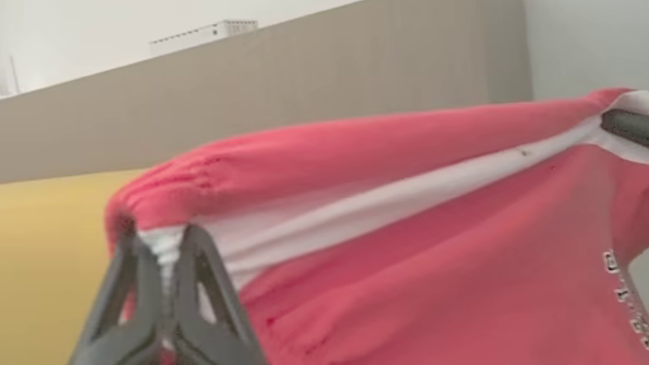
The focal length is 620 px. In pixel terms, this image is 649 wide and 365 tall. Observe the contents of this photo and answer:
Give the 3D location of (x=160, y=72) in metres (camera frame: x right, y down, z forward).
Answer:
(-0.316, -0.217, 1.183)

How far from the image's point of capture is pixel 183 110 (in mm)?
1174

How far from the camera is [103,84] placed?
4.143ft

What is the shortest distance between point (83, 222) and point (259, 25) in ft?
2.19

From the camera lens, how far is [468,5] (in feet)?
2.98

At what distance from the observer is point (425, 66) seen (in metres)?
0.95

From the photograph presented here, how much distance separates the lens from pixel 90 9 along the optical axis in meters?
1.62

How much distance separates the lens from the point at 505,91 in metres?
1.00

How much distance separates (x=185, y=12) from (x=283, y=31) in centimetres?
54.9

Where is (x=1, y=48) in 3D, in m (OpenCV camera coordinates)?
(-1.021, -0.439, 1.825)

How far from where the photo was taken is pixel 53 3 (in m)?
1.69

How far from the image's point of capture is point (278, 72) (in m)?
1.06

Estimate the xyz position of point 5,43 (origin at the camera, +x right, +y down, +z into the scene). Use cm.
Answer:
(-100.0, -45.1, 181.1)

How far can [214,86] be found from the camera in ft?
3.70
